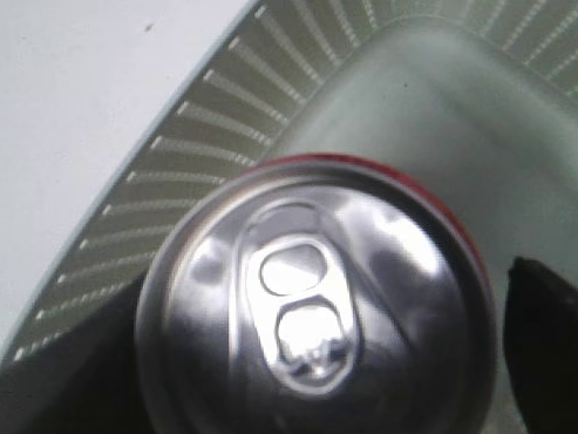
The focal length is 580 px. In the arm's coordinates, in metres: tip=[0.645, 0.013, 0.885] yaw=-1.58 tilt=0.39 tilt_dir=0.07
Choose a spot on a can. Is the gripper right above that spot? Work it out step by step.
Can: pixel (317, 306)
Where the gripper would land: (345, 299)
Offset right in the image: about -0.004 m
Offset up in the image: about 0.007 m
Image right, in the arm's axes = (cos(yaw), sin(yaw)) = (cos(-1.58), sin(-1.58)) = (-0.009, -1.000)
Image up, in the arm's axes = (-sin(yaw), cos(yaw)) = (1.000, -0.009)
Move = offset right * image right + offset up * image up = -0.004 * (-0.009, -1.000) + 0.007 * (1.000, -0.009) = (0.007, 0.004) m
New position = tip + move = (0.645, 0.013) + (0.007, 0.004) = (0.652, 0.017) m
Length of the move = sqrt(0.007^2 + 0.004^2) = 0.008 m
Lined up (within 0.02 m)? 0.008 < 0.02, so yes
